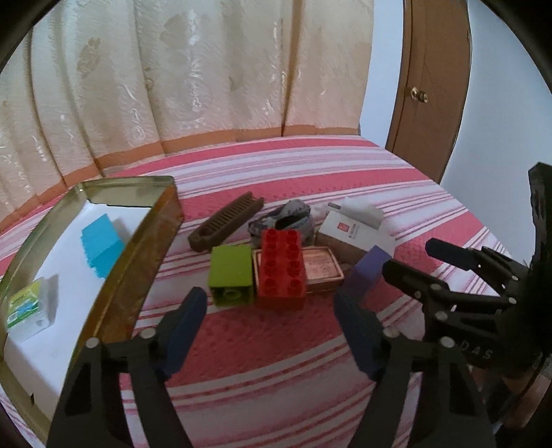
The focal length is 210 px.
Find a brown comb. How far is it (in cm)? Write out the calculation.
Location: (224, 222)
Edge pixels: (216, 211), (234, 232)
Size in pixels = √((234 − 216)² + (232 − 211)²) = 28 px
True size ≈ 3.1 cm
Depth = focal length × true size ÷ size in pixels = 210 × 3.1 ÷ 28 = 23.2 cm
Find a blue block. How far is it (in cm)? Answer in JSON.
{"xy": [101, 244], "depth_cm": 15.3}
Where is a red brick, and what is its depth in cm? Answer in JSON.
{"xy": [283, 268], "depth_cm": 14.5}
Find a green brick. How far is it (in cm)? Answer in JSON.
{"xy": [231, 274], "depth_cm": 14.8}
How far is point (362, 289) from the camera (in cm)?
14.8
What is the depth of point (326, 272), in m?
0.167
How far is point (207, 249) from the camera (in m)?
0.199
